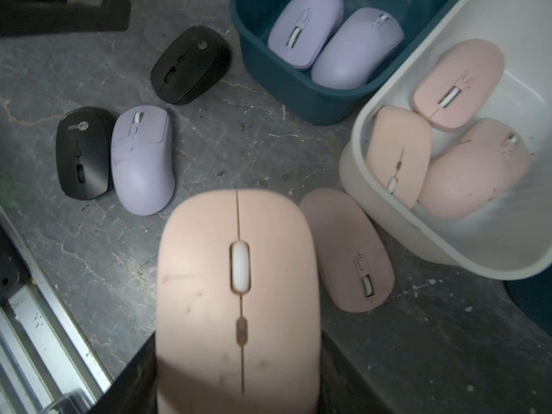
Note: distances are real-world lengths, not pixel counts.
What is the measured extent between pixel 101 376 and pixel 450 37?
1.505ft

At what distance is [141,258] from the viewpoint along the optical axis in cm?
21.7

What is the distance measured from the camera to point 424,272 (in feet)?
0.81

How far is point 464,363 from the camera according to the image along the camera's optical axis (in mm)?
234

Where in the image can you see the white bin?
(483, 267)

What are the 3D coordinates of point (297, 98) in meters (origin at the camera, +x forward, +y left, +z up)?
(0.234, -0.019, 0.100)

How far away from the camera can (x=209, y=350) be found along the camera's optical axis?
2.61 inches

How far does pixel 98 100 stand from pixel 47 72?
8.0 cm

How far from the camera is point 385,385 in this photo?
22.2 centimetres

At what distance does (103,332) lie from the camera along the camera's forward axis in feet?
0.66

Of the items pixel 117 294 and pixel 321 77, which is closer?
pixel 117 294

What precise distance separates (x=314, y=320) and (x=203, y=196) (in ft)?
0.18

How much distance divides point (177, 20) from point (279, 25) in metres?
0.14

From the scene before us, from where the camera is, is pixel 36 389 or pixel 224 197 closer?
pixel 224 197

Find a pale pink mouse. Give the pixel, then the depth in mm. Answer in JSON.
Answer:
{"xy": [237, 287], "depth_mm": 71}

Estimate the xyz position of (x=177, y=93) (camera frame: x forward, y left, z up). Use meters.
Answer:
(0.234, 0.106, 0.112)

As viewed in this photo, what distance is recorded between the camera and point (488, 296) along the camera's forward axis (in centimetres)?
24.9

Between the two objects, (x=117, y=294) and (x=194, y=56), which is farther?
(x=194, y=56)

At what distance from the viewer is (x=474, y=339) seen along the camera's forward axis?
240mm
